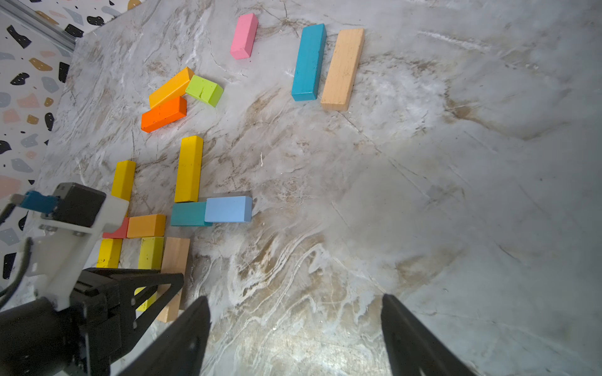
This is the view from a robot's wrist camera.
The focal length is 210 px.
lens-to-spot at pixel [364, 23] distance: 0.26 meters
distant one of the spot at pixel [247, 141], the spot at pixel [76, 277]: the spot at pixel [247, 141]
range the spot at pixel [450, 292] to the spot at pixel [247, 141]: 0.26 meters
